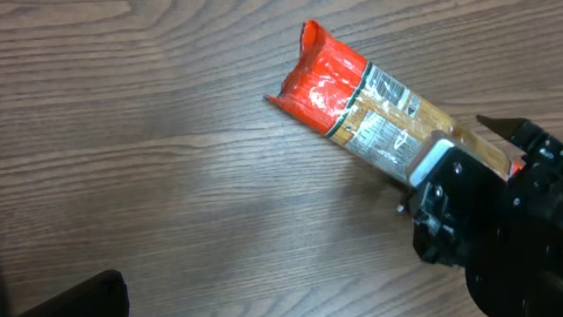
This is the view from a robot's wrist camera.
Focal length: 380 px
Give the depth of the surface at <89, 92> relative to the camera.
About 34.2 cm
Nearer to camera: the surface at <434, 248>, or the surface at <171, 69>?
The surface at <434, 248>
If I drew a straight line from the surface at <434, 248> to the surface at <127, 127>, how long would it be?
About 27.8 cm
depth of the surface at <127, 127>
About 34.6 cm
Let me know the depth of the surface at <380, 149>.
About 34.2 cm
